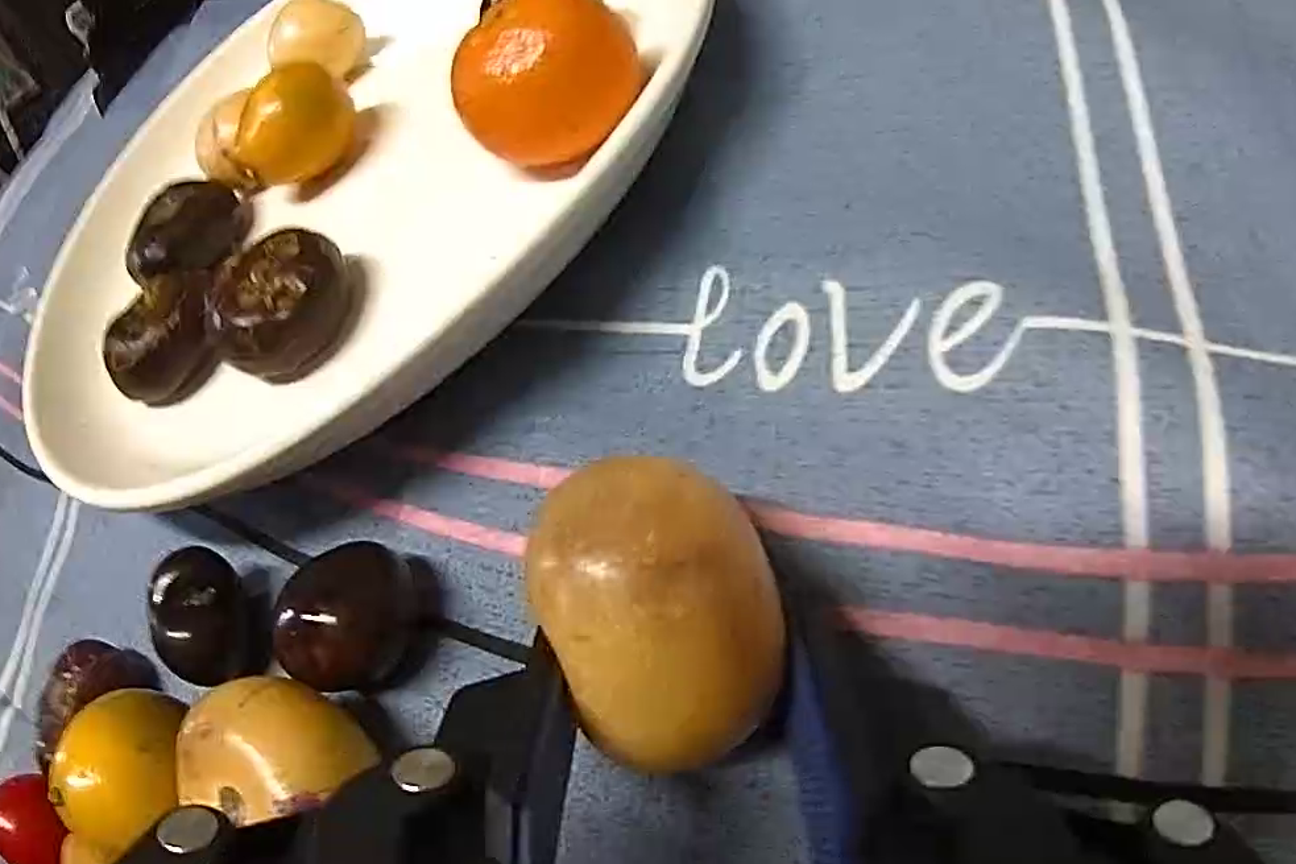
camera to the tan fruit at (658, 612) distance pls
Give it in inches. 3.8 in
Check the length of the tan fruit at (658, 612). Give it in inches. 1.8 in
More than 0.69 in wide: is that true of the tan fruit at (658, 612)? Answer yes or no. yes
